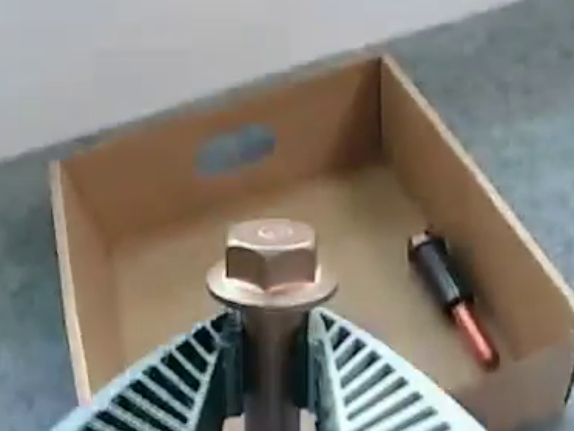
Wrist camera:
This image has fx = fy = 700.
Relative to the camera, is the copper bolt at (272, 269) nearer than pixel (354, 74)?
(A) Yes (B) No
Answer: A
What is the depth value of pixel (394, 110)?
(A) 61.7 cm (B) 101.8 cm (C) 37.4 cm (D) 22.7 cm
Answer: C
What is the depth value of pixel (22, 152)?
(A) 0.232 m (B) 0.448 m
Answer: B
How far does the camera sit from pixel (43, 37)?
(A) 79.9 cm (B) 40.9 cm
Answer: B
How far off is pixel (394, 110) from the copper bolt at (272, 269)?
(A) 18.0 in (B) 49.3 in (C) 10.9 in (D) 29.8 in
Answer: C
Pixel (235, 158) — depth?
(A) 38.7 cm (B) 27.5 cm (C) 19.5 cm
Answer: A
